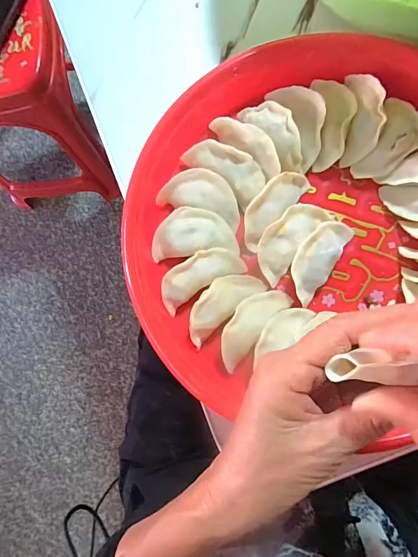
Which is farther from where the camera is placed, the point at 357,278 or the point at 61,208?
the point at 61,208

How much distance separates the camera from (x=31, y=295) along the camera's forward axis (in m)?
0.984

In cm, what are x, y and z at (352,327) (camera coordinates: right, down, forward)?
(7.1, 2.5, 18.2)

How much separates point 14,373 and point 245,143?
0.948 meters

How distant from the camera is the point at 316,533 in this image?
0.296 meters

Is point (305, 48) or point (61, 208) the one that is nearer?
point (305, 48)

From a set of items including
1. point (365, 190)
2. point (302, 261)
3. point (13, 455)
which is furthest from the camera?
point (13, 455)

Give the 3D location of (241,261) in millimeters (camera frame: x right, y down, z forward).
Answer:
(27, -14, 302)

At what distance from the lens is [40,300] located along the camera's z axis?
986 mm

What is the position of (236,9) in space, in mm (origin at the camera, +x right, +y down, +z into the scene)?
(25, -246, 336)

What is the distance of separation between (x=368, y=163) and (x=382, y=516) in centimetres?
30.8

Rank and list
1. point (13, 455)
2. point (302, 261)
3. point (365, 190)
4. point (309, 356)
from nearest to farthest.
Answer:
point (309, 356) < point (302, 261) < point (365, 190) < point (13, 455)

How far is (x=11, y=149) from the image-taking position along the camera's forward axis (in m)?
1.025

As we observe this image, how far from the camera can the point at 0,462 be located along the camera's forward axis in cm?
93.1

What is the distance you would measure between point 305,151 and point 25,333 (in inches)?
36.45

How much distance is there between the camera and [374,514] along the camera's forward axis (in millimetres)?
318

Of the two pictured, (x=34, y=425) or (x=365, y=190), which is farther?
(x=34, y=425)

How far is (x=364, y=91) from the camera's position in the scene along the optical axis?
11.84 inches

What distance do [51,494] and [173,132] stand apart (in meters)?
1.006

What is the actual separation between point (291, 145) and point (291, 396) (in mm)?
206

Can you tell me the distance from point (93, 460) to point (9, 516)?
258 millimetres

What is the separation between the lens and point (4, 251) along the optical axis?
1005 mm

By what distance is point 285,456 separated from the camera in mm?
178
